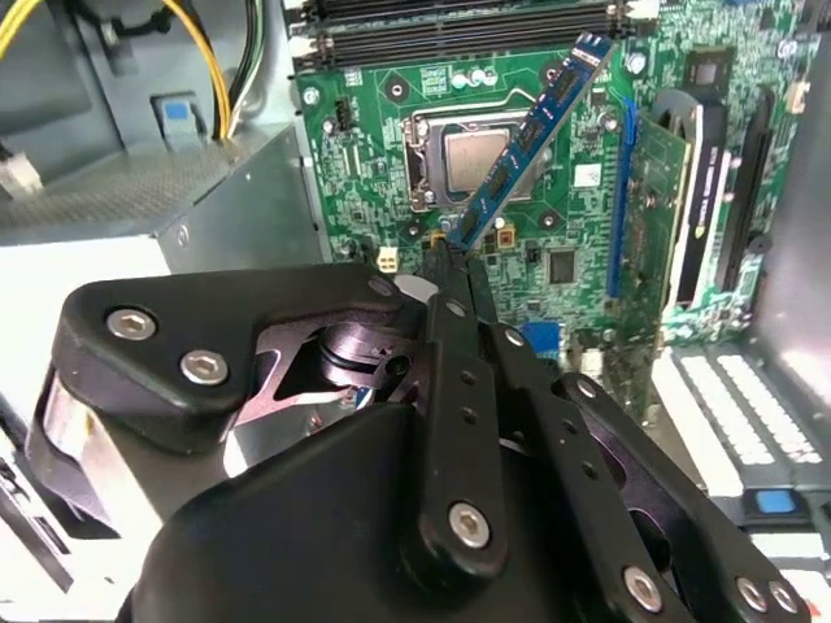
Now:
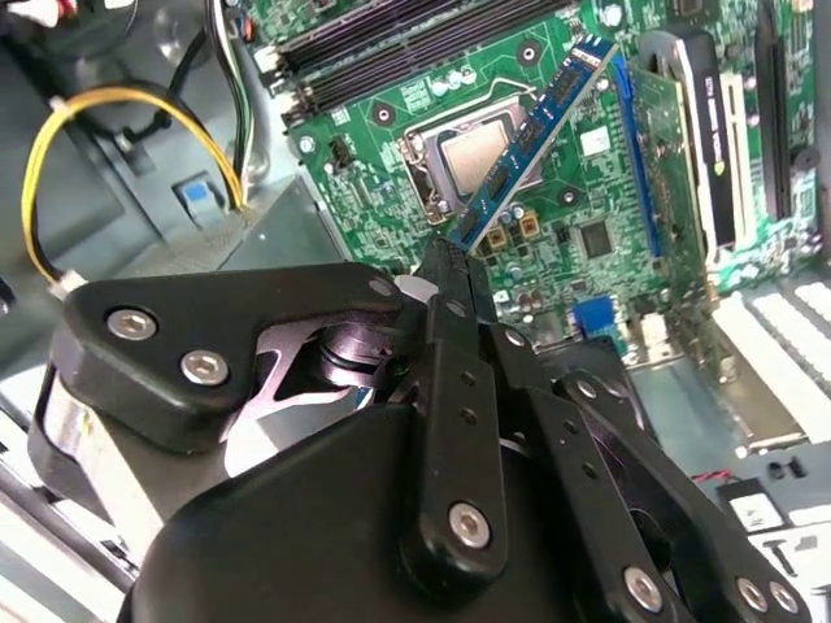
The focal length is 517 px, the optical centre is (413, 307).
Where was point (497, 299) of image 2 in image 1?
hidden
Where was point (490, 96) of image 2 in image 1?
[504, 103]
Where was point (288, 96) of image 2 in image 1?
[307, 41]
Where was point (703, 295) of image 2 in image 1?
[650, 342]
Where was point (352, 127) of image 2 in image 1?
[362, 93]
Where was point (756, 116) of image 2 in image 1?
[731, 193]
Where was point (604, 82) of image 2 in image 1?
[612, 123]
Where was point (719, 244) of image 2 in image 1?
[678, 300]
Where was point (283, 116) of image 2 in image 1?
[294, 59]
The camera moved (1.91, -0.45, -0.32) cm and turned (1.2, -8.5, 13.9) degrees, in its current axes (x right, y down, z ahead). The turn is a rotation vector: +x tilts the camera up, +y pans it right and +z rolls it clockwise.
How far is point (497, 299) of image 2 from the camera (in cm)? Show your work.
Match in image 1: hidden, so can't triangulate
Depth ≈ 31.0 cm
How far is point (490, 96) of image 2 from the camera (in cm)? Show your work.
Match in image 1: (504, 103)
Lens distortion: small
Corrected for the turn = (504, 103) rotated by (-1.2, 8.5, -13.9) degrees = (531, 84)
Disparity in x = 531 - 490 = 41 px
Pixels from centre = 531 - 413 = 118 px
Depth = (focal length * move right - pixels from centre * move ahead) / disparity = (517 * 1.91 - 118 * (-0.32)) / 41 = (987.47 - (-37.76)) / 41 = 1025.23 / 41 = 25.0 cm
